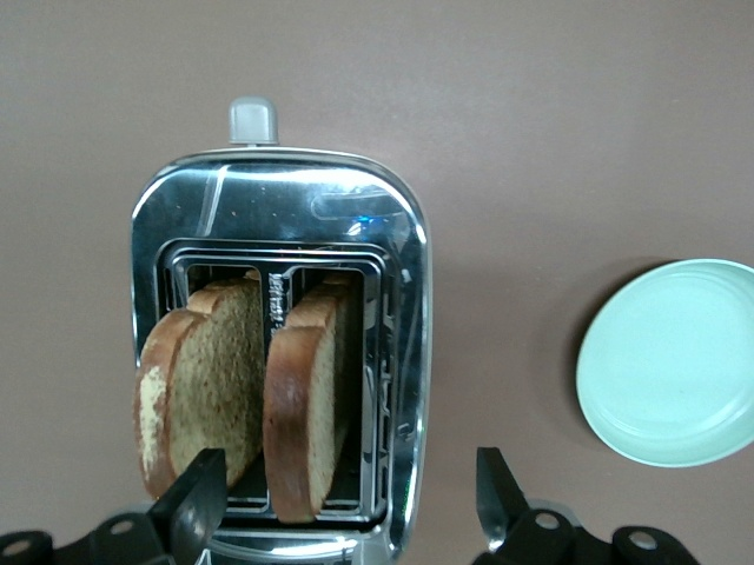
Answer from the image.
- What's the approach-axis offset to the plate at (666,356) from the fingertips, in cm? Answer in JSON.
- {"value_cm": 25.5}
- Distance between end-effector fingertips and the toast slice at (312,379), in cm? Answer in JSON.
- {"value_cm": 4.5}
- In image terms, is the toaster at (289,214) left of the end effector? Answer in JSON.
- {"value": true}
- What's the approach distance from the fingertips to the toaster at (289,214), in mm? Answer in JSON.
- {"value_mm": 59}
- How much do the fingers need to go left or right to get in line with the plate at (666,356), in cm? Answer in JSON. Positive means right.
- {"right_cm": 27.5}
